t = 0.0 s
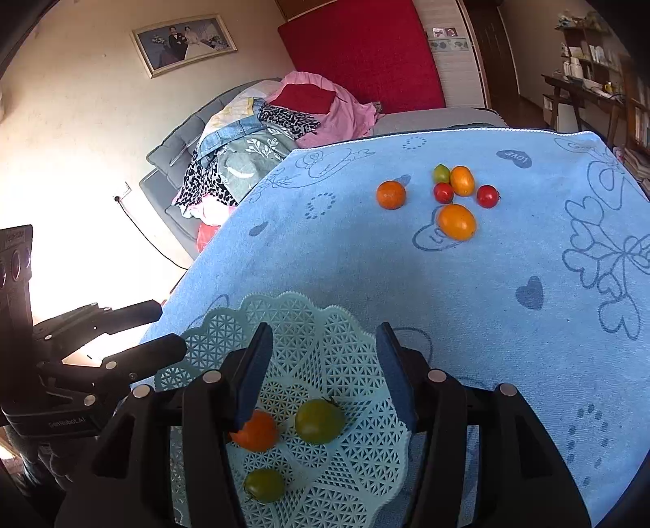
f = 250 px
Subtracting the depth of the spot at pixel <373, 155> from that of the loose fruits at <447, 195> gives -16.6 centimeters.
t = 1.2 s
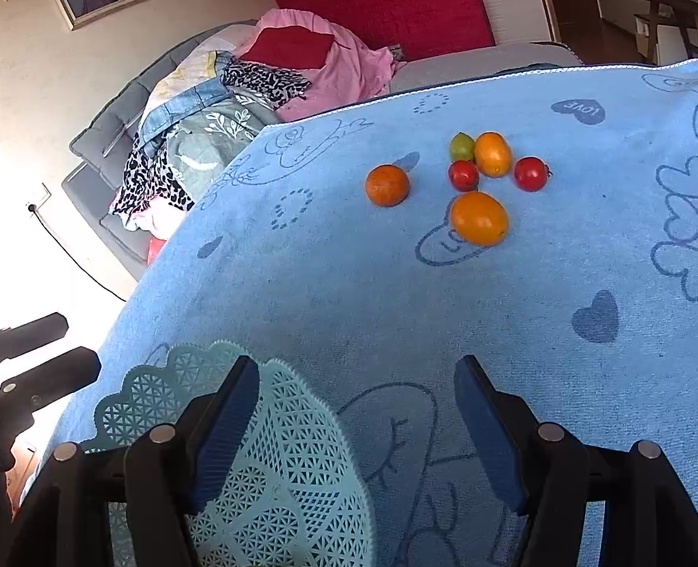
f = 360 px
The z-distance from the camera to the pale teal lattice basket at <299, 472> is 17.9 centimeters.
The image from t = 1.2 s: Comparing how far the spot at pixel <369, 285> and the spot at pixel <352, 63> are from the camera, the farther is the spot at pixel <352, 63>.
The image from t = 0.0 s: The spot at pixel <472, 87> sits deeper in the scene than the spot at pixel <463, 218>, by 185.2 centimeters.
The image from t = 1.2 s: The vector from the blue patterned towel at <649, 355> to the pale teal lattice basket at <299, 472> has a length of 20.5 centimeters.
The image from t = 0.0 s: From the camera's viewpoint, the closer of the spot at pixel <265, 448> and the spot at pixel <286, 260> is the spot at pixel <265, 448>.
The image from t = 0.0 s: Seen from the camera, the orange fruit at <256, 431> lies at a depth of 14.7 centimeters.
